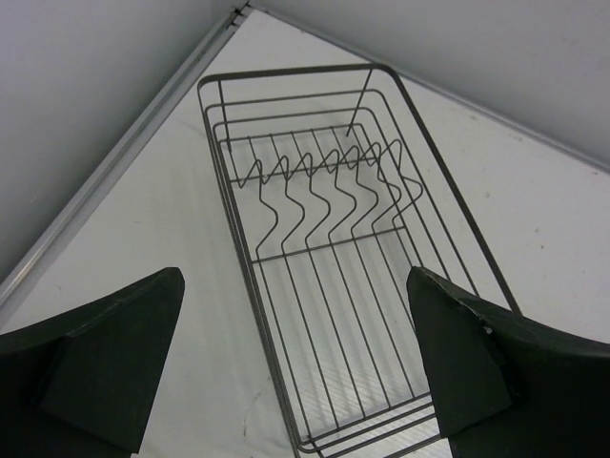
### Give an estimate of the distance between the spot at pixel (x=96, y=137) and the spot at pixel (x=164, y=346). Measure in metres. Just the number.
0.498

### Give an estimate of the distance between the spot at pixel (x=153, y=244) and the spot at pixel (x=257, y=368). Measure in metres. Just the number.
0.179

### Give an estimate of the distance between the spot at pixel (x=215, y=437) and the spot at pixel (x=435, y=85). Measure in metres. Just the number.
0.616

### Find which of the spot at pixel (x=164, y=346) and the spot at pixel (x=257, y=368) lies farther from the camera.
spot at pixel (x=257, y=368)

